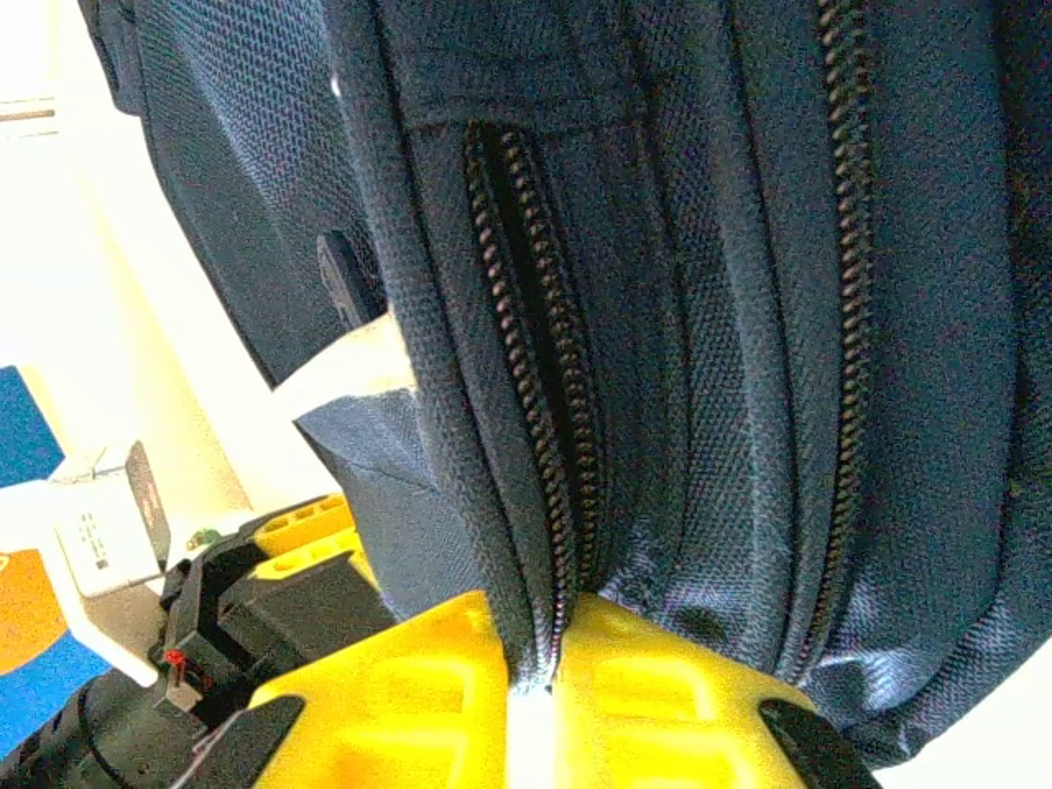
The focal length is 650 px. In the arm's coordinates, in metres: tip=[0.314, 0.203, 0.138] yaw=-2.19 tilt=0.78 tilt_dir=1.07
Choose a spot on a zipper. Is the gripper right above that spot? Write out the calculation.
Zipper: at (535, 329)
Where the gripper would land: (599, 570)
Error right in the image ≈ -0.006 m
Error up in the image ≈ 0.044 m
Image right, in the arm's axes = (cos(yaw), sin(yaw)) = (cos(-2.19), sin(-2.19)) = (-0.580, -0.814)
Image up, in the arm's axes = (-sin(yaw), cos(yaw)) = (0.814, -0.580)
Move = error right * image right + error up * image up = -0.006 * (-0.580, -0.814) + 0.044 * (0.814, -0.580) = (0.039, -0.021) m
Goal = tip + move = (0.314, 0.203) + (0.039, -0.021) = (0.353, 0.182) m
Length of the move = sqrt(0.039^2 + (-0.021)^2) = 0.044 m
Lined up (within 0.02 m)? 0.044 >= 0.02, so no
